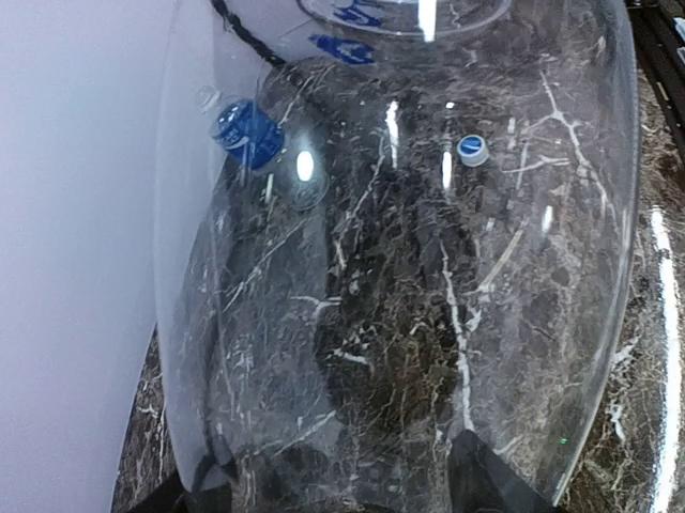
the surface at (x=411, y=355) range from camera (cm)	30.1
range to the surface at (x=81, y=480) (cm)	43.1
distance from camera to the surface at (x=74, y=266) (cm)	47.8
